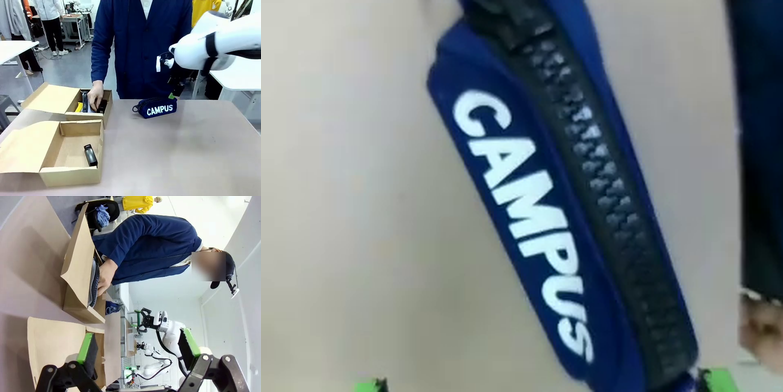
**Question:** Between pixel (498, 248) and pixel (664, 272), what's closest to the camera?
**Answer:** Pixel (664, 272).

**Question:** Figure out whether pixel (686, 197) or pixel (303, 184) is nearer the camera.
**Answer:** Pixel (303, 184).

**Question:** the camera and pixel (745, 37) more than 10cm apart?
**Answer:** Yes.

**Question:** In this picture, how far from the camera is pixel (724, 148)?
**Answer:** 32.3cm.

**Question:** Distance from pixel (745, 37) to pixel (572, 202)?
**Answer:** 21.7cm.

